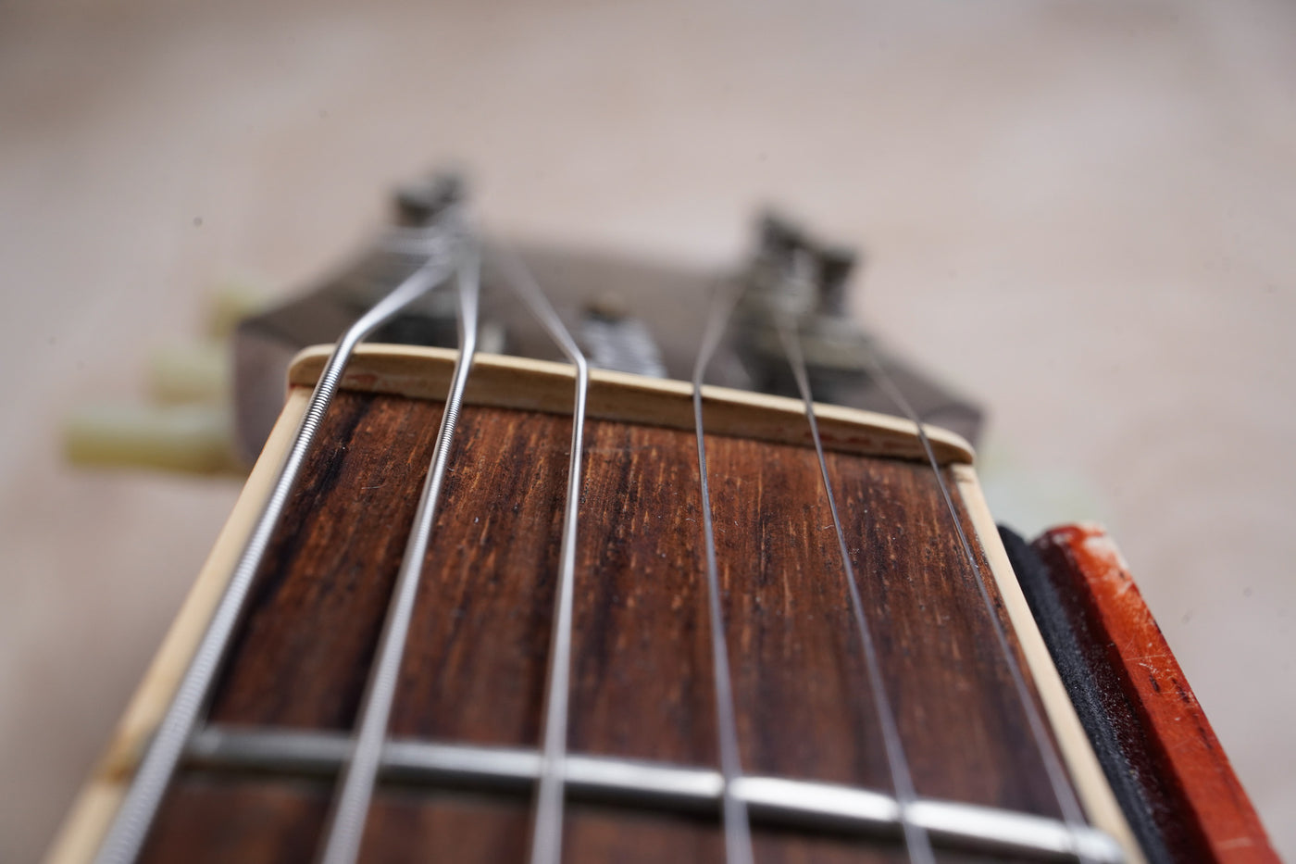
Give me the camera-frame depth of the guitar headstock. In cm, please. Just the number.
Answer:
9.5
